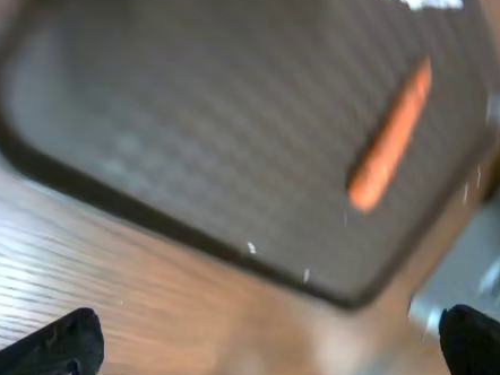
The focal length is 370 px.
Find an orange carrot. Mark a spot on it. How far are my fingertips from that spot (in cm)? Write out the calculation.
Where the fingertips would meet: at (265, 326), depth ~ 9.5 cm
Orange carrot: at (390, 137), depth ~ 33.0 cm
Forward = object depth - fingertip depth = 33.0 - 9.5 = 23.5 cm
Right of the fingertips ~ 11.0 cm
Down from the fingertips ~ -8.7 cm
Total distance = sqrt(forward**2 + right**2 + down**2) = sqrt(23.5**2 + 11.0**2 + (-8.7)**2) = 27.4 cm
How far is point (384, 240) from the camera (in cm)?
40.5
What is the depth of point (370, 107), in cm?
31.3
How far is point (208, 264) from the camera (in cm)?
29.7
